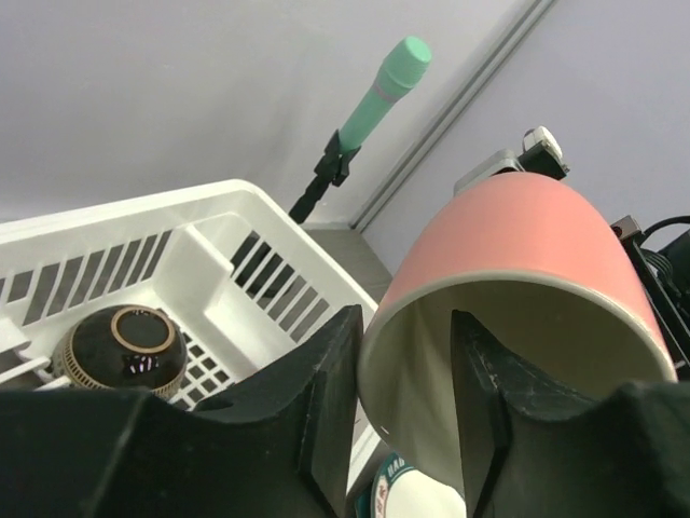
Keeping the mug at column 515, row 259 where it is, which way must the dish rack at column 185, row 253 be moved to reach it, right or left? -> Right.
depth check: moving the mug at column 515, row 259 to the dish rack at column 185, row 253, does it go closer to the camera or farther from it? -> Farther.
